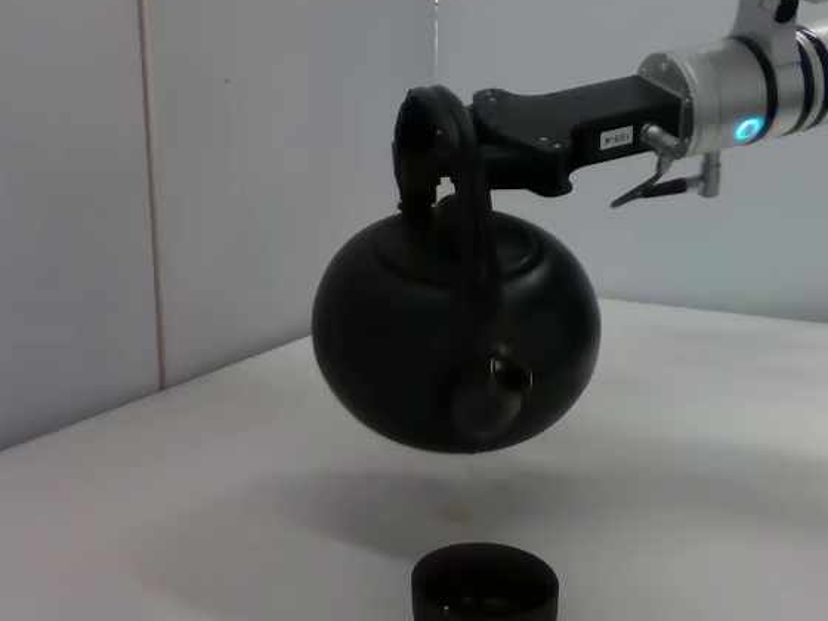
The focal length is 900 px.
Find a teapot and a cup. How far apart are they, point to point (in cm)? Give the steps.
Teapot: pixel (454, 334), depth ~ 34.9 cm
Cup: pixel (485, 595), depth ~ 33.7 cm
Difference across the image ~ 9.6 cm
Depth difference = 34.9 - 33.7 = 1.2 cm
Straight-line distance = sqrt(difference across the image**2 + depth difference**2) = sqrt(9.6**2 + 1.2**2) = 9.7 cm
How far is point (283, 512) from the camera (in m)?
0.430
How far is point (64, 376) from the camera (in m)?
0.548
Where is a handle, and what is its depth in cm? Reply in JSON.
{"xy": [473, 187], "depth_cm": 34.2}
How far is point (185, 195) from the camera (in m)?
0.619
